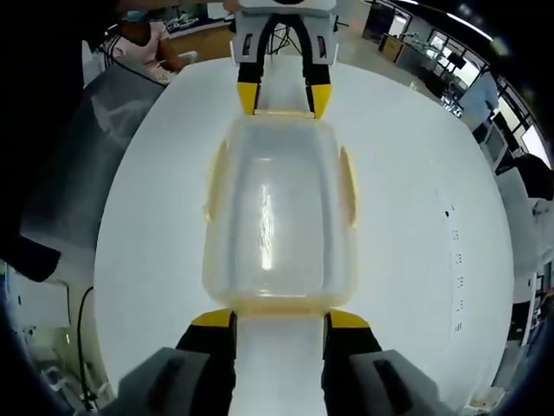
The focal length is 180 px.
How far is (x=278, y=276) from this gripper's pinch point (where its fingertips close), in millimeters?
31

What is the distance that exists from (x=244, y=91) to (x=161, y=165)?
0.550 feet

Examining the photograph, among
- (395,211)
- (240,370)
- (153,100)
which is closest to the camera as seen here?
(240,370)

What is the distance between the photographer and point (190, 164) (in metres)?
0.225

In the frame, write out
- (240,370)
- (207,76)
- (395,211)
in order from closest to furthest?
(240,370)
(395,211)
(207,76)

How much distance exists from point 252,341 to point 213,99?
38.9 centimetres

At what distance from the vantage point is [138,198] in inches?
8.06

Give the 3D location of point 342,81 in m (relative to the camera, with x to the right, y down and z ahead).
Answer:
(0.152, -0.333, 0.322)

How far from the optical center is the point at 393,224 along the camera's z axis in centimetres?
21.0

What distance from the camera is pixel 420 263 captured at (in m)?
0.194

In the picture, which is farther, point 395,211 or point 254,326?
point 395,211

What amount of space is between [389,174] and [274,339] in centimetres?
27.0

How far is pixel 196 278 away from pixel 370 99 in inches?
18.46

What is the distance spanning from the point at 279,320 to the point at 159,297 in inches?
5.53

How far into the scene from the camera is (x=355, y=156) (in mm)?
241

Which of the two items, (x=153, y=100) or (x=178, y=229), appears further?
(x=153, y=100)

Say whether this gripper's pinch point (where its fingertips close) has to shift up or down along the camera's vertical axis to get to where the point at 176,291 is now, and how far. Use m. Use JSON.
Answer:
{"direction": "down", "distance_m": 0.024}

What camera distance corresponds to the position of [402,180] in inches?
9.24

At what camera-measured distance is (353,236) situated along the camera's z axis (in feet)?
0.663

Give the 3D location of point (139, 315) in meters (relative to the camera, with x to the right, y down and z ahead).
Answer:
(-0.174, 0.117, 0.156)

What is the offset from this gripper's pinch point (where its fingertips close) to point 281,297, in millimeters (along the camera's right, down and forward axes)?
(-9, 11, 21)

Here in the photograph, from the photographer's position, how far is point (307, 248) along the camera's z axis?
0.167 m

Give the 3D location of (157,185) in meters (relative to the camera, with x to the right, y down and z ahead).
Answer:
(-0.169, -0.050, 0.212)

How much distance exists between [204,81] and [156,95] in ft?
0.417

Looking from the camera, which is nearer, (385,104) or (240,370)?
(240,370)

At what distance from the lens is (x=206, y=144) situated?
0.237 metres

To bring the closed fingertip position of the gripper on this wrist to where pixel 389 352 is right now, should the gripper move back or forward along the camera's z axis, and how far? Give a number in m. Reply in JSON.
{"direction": "back", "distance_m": 0.079}
